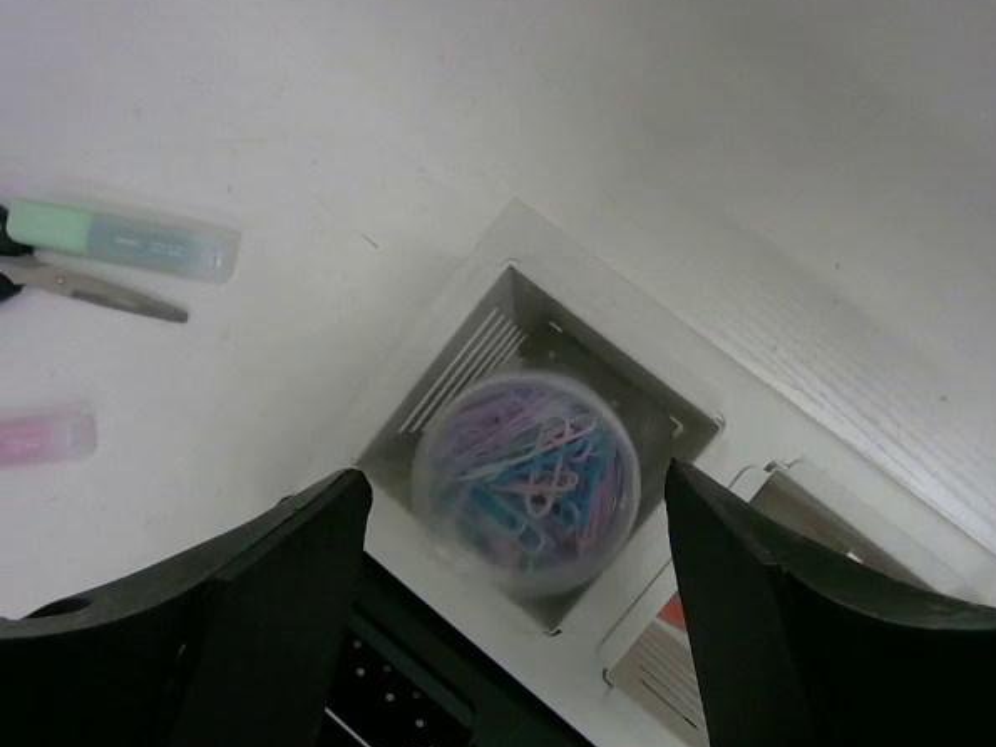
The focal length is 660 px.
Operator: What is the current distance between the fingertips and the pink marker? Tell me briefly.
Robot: approx 0.304 m
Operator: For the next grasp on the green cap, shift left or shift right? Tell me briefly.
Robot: Confirmed: left.
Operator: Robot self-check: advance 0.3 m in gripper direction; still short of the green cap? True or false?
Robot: False.
